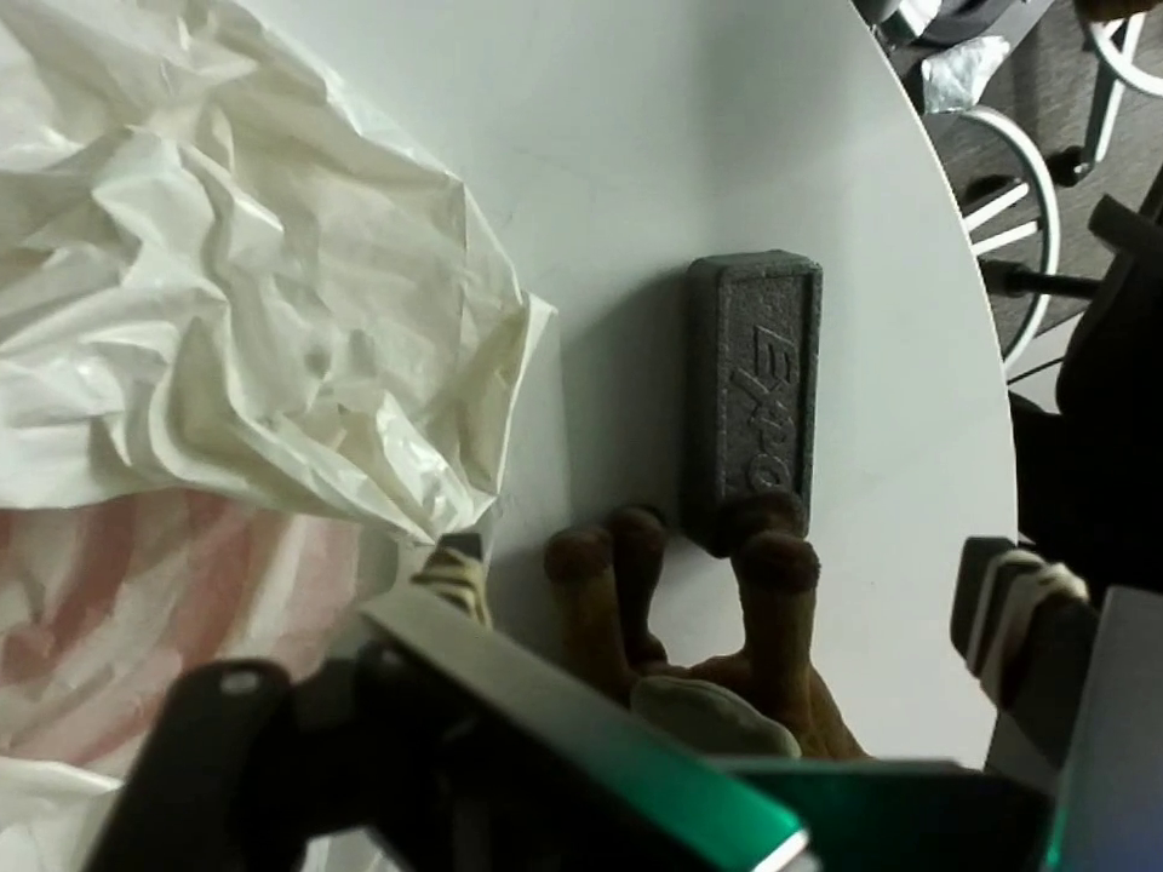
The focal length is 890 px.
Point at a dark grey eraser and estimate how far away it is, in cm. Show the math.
Pixel: (760, 377)
Edge pixels: (684, 401), (815, 405)
Apparent size = sqrt((815 - 684)^2 + (405 - 401)^2) = 131 px
True size: about 5.5 cm
Depth = focal length * true size / apparent size = 890 * 5.5 / 131 = 37.4 cm
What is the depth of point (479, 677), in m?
0.101
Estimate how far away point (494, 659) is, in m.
0.106
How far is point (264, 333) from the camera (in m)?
0.279
